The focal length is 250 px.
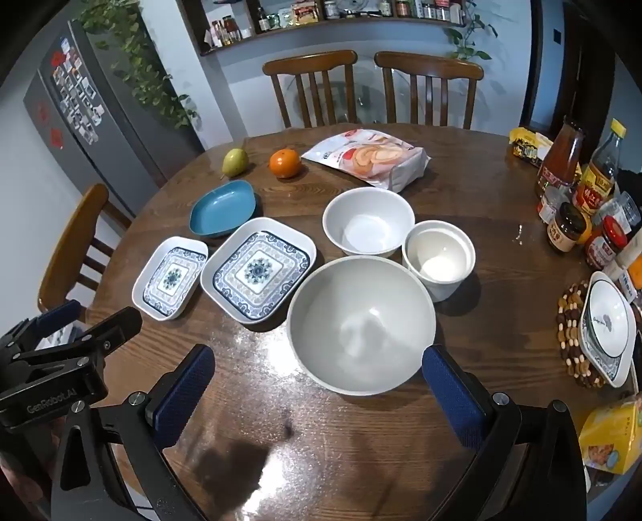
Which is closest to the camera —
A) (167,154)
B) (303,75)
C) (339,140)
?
(339,140)

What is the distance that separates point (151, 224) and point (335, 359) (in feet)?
1.773

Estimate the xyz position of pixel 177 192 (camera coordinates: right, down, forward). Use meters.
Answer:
(-0.367, -0.215, 0.545)

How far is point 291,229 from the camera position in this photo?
0.372m

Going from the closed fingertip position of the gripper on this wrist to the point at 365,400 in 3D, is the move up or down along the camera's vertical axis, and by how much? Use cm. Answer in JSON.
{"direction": "down", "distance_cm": 10.3}

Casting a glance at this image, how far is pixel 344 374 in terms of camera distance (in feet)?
0.786

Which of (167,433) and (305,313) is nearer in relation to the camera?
(167,433)

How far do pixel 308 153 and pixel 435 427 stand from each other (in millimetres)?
527

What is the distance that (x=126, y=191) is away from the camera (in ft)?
3.546

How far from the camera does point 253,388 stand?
27.3 centimetres

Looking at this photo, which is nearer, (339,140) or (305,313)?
(305,313)

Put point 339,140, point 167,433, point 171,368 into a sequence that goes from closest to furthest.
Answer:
point 167,433, point 171,368, point 339,140

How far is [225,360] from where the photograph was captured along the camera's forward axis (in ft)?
0.978

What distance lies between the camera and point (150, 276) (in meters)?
0.387

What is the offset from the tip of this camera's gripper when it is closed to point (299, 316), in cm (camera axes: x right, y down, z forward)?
(-2.1, 0.7, 13.2)

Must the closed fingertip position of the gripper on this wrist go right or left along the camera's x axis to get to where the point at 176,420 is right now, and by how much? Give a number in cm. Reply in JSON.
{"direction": "left", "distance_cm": 5.5}

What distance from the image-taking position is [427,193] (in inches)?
15.45

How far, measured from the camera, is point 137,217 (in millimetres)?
539

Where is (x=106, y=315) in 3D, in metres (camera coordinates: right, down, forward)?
(-0.451, 0.086, 0.379)

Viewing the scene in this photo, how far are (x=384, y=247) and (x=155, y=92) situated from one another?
4.493 ft

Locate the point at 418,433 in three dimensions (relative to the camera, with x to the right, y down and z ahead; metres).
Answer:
(0.109, 0.172, 0.215)

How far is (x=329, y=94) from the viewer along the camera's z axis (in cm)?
95.0

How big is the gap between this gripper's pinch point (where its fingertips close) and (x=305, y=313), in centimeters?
14.1

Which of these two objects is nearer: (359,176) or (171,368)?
(171,368)

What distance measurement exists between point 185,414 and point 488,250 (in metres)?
0.403

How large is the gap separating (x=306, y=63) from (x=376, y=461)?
1306mm

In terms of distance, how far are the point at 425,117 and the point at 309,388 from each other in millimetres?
1102
